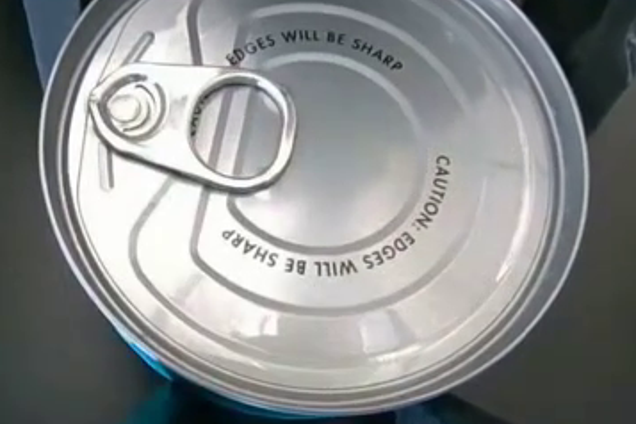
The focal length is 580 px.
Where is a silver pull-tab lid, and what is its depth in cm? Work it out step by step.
Location: (314, 186)
Opposite edges: (45, 194), (587, 194)
Size in pixels = 587 − 45 = 542 px
Physical size ≈ 7.8 cm
Depth = focal length × physical size ÷ size in pixels = 580 × 7.8 ÷ 542 = 8.3 cm
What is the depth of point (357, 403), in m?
0.078
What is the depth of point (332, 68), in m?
0.088
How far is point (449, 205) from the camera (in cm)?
8.6
